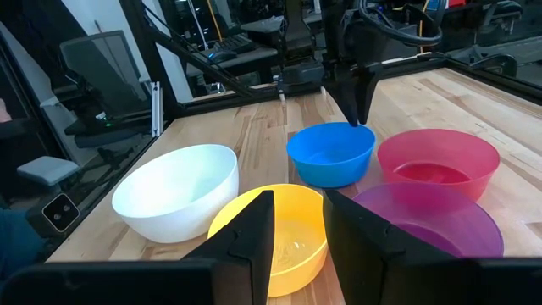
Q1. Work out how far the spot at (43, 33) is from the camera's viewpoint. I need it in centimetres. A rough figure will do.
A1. 128 cm

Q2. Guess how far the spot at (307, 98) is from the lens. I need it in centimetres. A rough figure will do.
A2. 68 cm

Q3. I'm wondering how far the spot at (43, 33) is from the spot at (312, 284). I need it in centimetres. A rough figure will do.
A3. 168 cm

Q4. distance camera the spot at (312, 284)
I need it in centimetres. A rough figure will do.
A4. 24 cm

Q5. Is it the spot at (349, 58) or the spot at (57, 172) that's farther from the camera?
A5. the spot at (57, 172)

